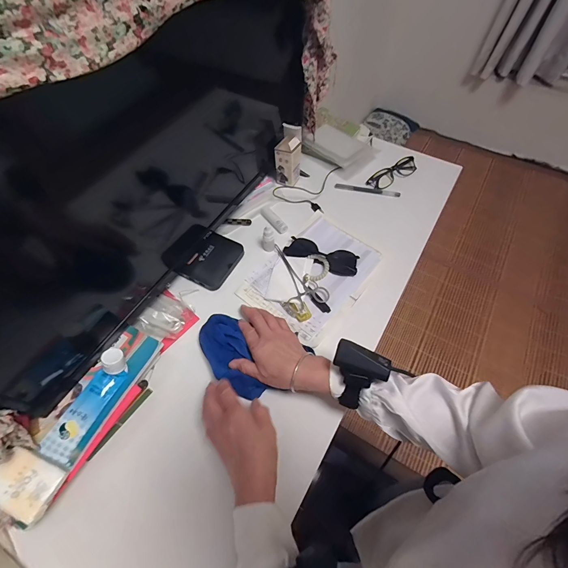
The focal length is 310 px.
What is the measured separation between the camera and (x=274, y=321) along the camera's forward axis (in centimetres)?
50.4

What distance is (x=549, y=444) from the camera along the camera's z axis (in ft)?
0.853

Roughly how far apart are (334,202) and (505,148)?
1284 millimetres

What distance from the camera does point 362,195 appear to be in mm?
700

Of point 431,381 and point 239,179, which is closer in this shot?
point 431,381

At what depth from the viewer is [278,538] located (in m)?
0.309

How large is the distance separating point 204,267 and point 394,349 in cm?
65.8

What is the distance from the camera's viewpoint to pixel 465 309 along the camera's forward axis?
103.7cm

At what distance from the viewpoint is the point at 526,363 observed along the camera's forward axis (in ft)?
3.104

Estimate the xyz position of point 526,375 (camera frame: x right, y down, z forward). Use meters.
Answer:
(0.714, 0.269, 0.927)

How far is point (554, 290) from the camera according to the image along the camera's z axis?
110.3cm

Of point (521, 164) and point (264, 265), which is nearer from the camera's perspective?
point (264, 265)

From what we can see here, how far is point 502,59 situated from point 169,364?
4.295 feet

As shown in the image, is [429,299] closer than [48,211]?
No

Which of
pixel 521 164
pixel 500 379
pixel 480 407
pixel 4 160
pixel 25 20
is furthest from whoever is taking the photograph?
pixel 521 164

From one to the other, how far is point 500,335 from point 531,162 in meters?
1.008

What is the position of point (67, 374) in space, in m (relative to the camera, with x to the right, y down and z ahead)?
(-0.310, 0.130, 0.449)

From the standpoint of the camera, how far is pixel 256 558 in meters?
0.297

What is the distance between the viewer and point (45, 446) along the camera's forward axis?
1.292 feet

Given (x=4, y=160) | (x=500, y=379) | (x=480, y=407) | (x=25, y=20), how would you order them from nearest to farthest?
(x=25, y=20)
(x=480, y=407)
(x=4, y=160)
(x=500, y=379)

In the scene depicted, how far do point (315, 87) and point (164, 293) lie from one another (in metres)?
0.488

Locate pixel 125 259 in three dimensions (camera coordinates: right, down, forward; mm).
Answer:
(-307, -48, 607)

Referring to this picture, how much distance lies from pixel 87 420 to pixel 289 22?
69.8cm
